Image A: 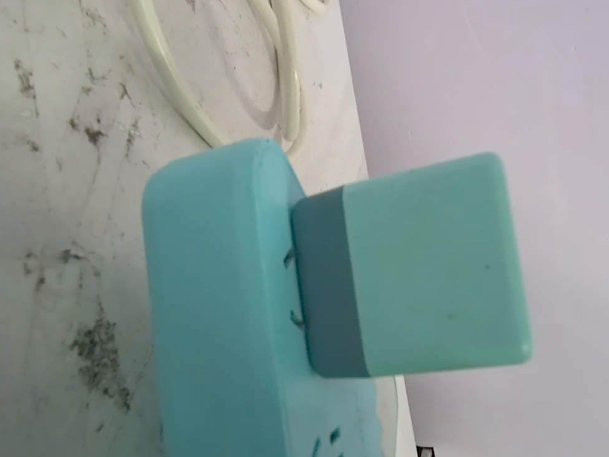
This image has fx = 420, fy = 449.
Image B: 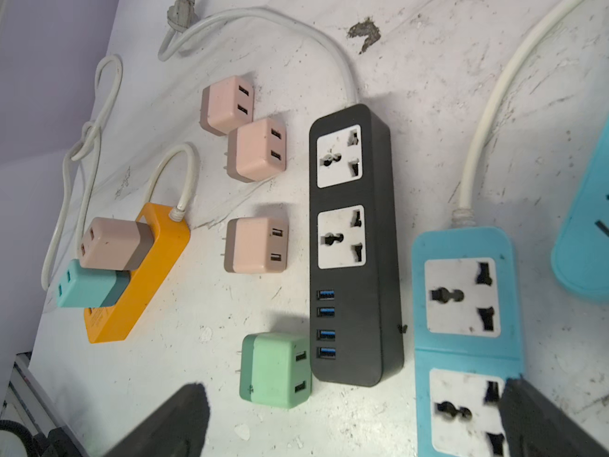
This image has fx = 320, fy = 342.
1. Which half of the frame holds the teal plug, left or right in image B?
Left
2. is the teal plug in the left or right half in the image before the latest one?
Right
